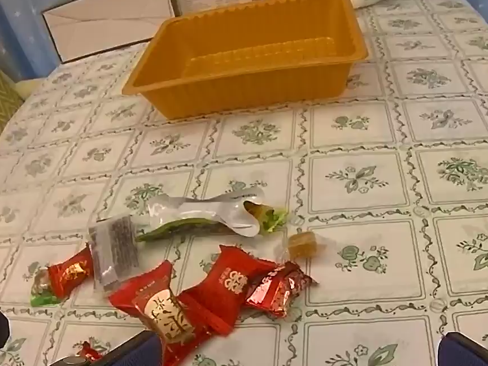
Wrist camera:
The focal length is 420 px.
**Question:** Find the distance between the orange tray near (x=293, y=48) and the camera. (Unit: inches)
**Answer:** Around 21.9 in.

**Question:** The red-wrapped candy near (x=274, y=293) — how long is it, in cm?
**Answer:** Around 4.0 cm.

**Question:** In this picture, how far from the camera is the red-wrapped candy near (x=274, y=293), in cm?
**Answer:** Around 28.9 cm.

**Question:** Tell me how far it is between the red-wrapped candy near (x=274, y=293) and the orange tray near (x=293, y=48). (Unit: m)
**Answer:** Around 0.404 m.

